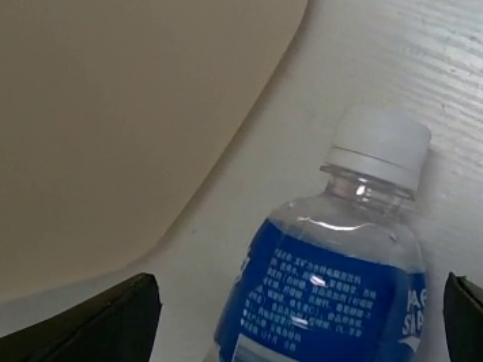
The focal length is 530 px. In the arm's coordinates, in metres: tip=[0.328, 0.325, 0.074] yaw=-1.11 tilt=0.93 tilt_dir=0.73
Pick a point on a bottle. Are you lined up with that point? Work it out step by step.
Bottle: pixel (317, 334)
Spot straight below the gripper: (300, 289)
Error right in the image ≈ 0.005 m
Error up in the image ≈ -0.012 m
Image right, in the arm's axes = (cos(yaw), sin(yaw)) = (cos(-1.11), sin(-1.11)) = (0.445, -0.896)
Image up, in the arm's axes = (-sin(yaw), cos(yaw)) = (0.896, 0.445)
Move = error right · image right + error up · image up = 0.005 · (0.445, -0.896) + (-0.012) · (0.896, 0.445) = (-0.009, -0.010) m
New position = tip + move = (0.328, 0.325) + (-0.009, -0.010) = (0.319, 0.315) m
Distance to move = √((-0.009)² + (-0.010)²) = 0.013 m
Lined up (within 0.02 m)? 0.013 < 0.02, so yes
